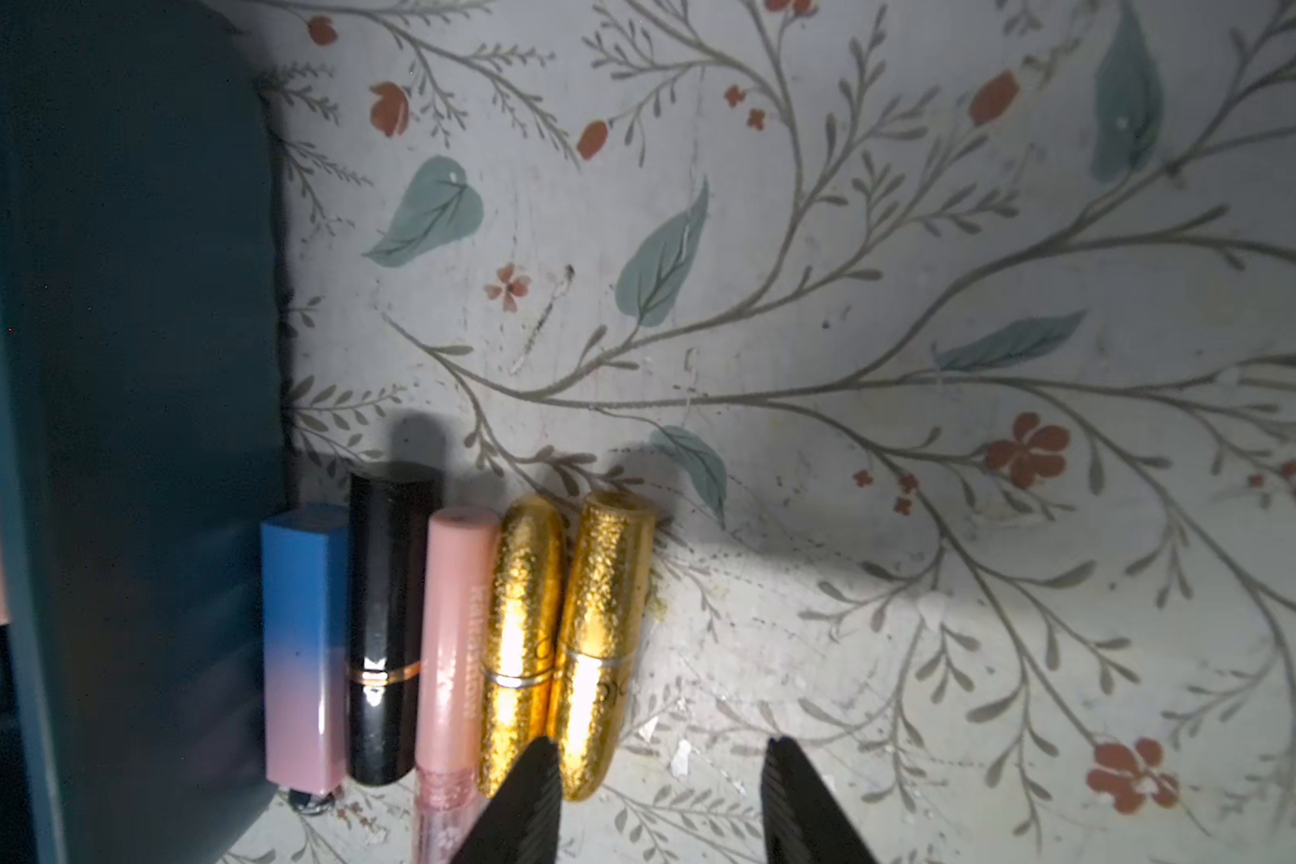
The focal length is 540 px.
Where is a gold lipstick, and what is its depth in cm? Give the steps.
Pixel: (608, 580)
Edge pixels: (559, 639), (634, 653)
Apparent size = √((634 − 559)² + (653 − 639)²) = 76 px
Physical size ≈ 1.8 cm
Distance = focal length × physical size ÷ apparent size = 540 × 1.8 ÷ 76 = 12.8 cm
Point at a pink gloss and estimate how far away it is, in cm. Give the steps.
Pixel: (463, 529)
Edge pixels: (420, 700), (479, 704)
Apparent size = √((479 − 420)² + (704 − 700)²) = 59 px
Physical size ≈ 1.5 cm
Distance = focal length × physical size ÷ apparent size = 540 × 1.5 ÷ 59 = 13.7 cm
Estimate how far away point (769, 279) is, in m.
0.124
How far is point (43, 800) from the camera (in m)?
0.093
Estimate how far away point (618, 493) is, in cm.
13.7
